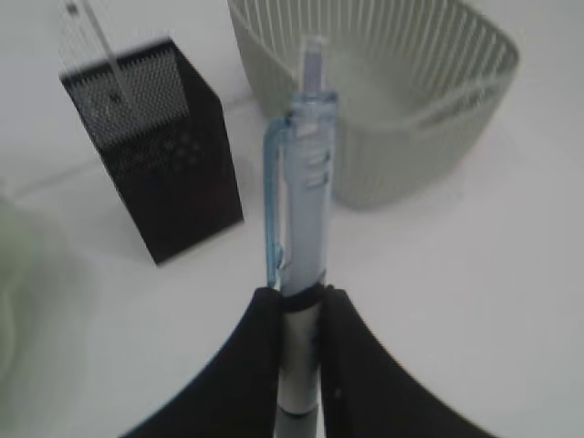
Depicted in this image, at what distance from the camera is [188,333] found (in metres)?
0.287

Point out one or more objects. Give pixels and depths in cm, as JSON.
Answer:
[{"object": "blue pen", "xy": [303, 202], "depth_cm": 9.7}]

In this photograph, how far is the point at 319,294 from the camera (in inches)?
4.23

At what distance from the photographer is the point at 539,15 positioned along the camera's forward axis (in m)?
0.512

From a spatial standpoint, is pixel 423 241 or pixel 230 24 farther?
pixel 230 24

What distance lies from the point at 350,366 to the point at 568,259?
29.5 cm

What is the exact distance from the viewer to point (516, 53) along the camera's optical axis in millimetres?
306

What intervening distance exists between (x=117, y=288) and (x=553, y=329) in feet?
0.932

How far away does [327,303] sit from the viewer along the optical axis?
108mm

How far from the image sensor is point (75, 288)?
308 mm

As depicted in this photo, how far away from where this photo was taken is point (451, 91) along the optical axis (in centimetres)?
38.1

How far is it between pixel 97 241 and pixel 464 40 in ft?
1.050

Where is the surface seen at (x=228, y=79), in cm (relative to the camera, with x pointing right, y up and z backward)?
(-6.4, 12.4, -45.0)

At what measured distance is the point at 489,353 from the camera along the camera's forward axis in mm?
275

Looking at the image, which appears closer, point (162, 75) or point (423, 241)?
point (162, 75)

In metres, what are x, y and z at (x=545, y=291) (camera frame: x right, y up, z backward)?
(0.167, -0.058, -0.300)

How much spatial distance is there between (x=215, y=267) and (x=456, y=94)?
23.8cm

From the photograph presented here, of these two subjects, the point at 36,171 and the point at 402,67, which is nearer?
the point at 36,171
